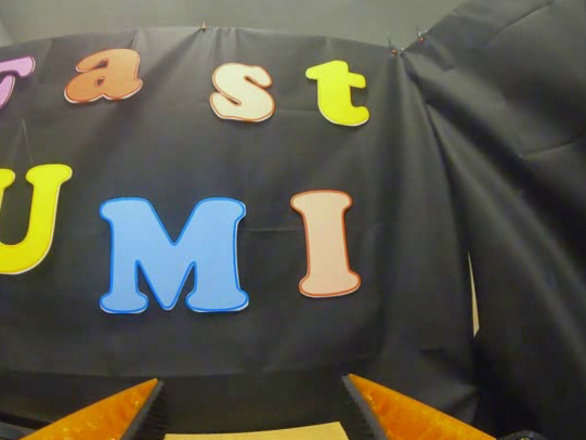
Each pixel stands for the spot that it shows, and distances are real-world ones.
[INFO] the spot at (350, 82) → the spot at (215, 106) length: 46 cm
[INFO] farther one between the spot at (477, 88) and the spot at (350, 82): the spot at (350, 82)
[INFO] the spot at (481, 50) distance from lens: 83 cm
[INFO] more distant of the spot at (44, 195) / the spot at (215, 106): the spot at (215, 106)
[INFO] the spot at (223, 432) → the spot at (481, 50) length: 138 cm
